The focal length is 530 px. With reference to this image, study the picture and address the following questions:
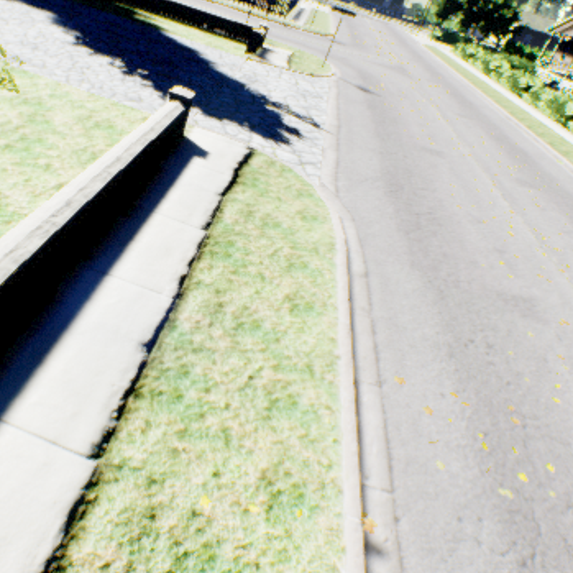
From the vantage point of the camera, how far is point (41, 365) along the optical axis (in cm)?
452

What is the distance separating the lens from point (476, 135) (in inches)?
809

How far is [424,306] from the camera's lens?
8238 mm

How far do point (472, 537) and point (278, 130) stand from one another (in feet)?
32.0

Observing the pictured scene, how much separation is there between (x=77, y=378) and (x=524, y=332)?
21.8 ft

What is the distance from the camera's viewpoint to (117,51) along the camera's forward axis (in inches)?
562

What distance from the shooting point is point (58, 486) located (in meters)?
3.80

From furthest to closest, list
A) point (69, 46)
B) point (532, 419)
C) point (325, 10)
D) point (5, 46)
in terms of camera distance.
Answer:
1. point (325, 10)
2. point (69, 46)
3. point (5, 46)
4. point (532, 419)

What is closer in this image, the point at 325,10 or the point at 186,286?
the point at 186,286

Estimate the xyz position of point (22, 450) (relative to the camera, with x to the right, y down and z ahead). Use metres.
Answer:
(-1.99, 1.22, 3.87)

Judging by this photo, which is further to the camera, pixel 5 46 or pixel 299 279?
pixel 5 46

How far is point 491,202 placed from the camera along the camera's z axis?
540 inches

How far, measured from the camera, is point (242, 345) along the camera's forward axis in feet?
19.0

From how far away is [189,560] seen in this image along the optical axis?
3833 millimetres

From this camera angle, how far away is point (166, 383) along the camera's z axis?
4948mm

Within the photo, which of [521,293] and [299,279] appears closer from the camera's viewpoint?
[299,279]

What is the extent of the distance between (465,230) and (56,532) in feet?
32.0

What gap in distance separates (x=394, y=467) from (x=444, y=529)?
1.95 feet

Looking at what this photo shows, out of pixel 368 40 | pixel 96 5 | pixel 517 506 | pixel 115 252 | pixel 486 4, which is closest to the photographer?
pixel 517 506

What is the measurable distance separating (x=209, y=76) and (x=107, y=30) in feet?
14.5

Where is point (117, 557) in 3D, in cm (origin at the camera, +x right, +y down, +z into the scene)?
(-115, 176, 363)

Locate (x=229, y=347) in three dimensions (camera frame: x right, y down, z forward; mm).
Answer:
(-645, 607, 5684)

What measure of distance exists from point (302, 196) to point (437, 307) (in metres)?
3.03
